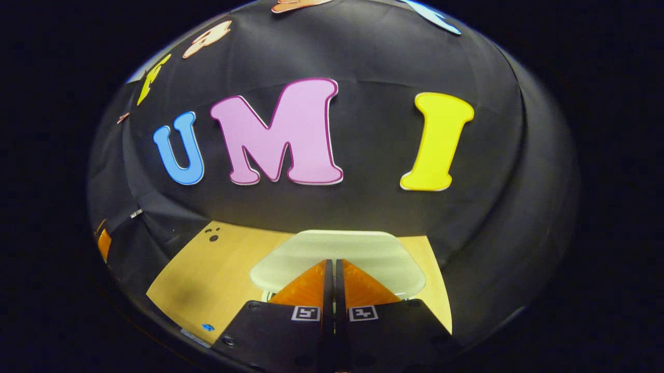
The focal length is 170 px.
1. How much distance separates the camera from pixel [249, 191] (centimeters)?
~48.9cm.
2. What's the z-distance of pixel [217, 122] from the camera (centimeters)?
~33.3cm.
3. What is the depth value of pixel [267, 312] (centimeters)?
~5.7cm.
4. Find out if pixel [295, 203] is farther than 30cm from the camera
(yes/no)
Yes.
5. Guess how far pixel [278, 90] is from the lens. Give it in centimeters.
~28.7cm.
